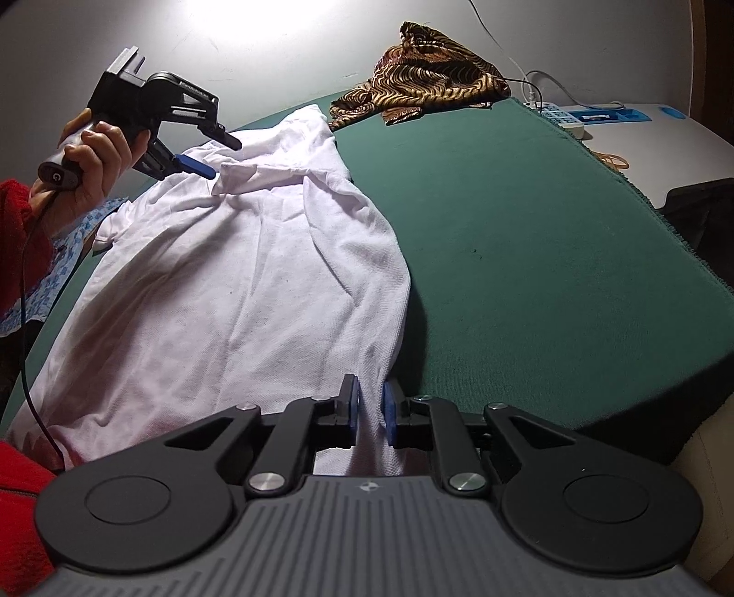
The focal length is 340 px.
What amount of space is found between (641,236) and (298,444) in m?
0.274

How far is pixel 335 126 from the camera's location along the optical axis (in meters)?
0.496

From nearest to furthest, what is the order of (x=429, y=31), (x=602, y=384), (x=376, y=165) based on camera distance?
(x=602, y=384)
(x=376, y=165)
(x=429, y=31)

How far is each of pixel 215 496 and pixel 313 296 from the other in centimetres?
19.3

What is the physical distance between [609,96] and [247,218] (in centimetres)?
106.2

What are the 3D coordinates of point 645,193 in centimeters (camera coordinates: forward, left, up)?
(41.7, -46.5, 18.3)

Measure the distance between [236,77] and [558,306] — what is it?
33.41 inches

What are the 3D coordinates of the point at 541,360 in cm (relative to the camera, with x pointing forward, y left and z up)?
(16.6, -9.2, -3.1)

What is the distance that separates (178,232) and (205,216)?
41 mm

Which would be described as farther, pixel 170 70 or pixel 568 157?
pixel 170 70

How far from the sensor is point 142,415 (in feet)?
0.649

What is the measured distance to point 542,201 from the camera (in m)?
0.254

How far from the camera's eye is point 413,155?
1.183 feet

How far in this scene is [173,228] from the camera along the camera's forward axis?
0.387 m

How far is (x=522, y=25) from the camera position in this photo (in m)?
0.588

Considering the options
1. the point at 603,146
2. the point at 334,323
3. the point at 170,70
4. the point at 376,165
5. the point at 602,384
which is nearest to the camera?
the point at 602,384

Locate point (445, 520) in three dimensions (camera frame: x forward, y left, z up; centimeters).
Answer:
(4.6, -1.2, -3.5)

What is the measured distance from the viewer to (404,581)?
1.32 inches

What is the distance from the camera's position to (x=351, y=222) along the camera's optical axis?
0.931 ft

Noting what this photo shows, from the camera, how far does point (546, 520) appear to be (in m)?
0.041

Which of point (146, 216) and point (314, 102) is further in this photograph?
point (314, 102)

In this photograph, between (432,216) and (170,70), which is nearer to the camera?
(432,216)

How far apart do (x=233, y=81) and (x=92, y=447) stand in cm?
82.0
